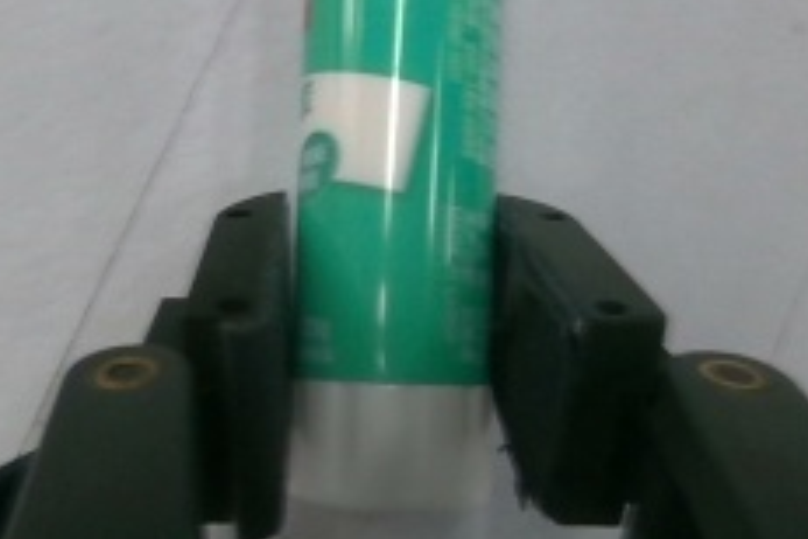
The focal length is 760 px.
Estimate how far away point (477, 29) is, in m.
0.087
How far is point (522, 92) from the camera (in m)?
0.110
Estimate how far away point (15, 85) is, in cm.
11.0
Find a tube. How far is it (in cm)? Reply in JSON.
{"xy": [400, 176], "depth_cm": 8.5}
